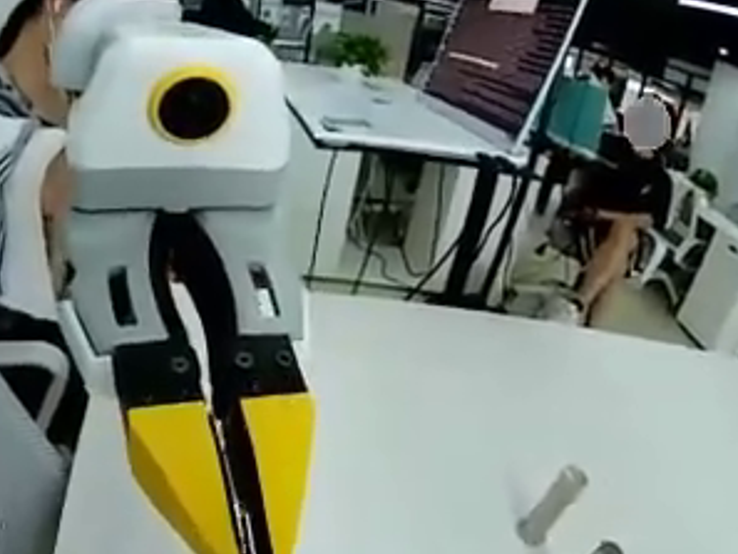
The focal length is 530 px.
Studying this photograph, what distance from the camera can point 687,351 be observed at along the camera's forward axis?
76.0 centimetres

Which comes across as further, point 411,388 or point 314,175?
point 314,175

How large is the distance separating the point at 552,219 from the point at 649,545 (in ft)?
6.844

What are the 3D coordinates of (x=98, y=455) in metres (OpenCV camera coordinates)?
(-0.177, 0.115, 0.300)

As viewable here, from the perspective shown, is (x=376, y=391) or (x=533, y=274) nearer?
(x=376, y=391)

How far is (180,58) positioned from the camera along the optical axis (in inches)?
5.59

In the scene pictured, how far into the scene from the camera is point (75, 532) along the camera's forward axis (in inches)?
9.57

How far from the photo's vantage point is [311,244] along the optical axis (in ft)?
6.905

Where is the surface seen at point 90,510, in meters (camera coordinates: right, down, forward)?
(-0.165, 0.137, 0.261)

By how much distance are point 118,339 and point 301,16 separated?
4.729 meters

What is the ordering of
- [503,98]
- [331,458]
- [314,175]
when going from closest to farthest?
1. [331,458]
2. [503,98]
3. [314,175]

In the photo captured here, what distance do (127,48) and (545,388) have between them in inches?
19.49

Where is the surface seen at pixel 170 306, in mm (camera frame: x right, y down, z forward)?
(-61, 8, 155)

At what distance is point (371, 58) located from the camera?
2.990 m

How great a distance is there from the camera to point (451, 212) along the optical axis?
2.144 metres

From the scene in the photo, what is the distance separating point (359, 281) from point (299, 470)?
2129mm

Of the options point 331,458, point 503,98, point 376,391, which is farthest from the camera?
point 503,98

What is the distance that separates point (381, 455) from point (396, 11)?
5187mm

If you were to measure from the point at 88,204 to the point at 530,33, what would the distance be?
642 mm

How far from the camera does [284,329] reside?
0.159 meters

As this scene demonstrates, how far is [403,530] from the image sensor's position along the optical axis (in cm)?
31.7

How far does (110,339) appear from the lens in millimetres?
133

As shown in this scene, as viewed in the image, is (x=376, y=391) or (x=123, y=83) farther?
(x=376, y=391)
